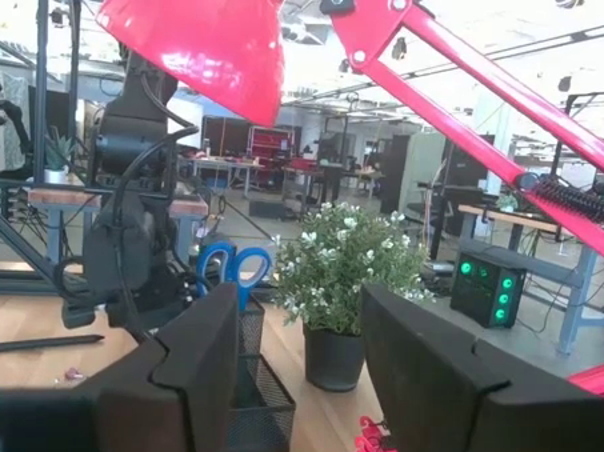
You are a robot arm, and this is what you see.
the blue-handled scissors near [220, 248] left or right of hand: Left
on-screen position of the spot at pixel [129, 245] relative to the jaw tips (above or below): Above
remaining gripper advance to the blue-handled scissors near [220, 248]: 0.303 metres
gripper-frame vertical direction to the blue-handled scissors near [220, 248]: Down
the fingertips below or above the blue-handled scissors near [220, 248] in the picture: Below
